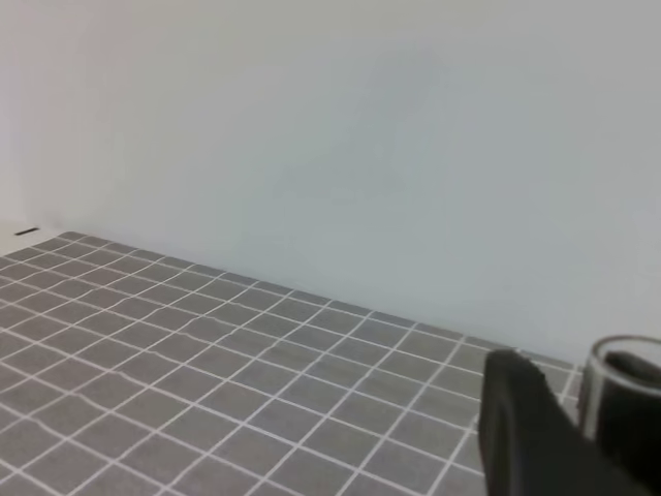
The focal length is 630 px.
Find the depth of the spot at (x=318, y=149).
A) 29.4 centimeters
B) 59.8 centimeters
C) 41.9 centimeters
B) 59.8 centimeters
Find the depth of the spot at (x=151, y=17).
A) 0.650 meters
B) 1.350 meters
A) 0.650 meters
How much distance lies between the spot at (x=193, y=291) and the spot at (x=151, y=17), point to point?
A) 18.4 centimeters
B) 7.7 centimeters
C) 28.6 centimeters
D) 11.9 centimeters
C) 28.6 centimeters
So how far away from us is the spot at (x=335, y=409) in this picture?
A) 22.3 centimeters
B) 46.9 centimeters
B) 46.9 centimeters
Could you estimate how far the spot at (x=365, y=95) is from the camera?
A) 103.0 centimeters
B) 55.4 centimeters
B) 55.4 centimeters
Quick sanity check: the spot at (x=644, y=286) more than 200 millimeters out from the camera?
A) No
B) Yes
B) Yes
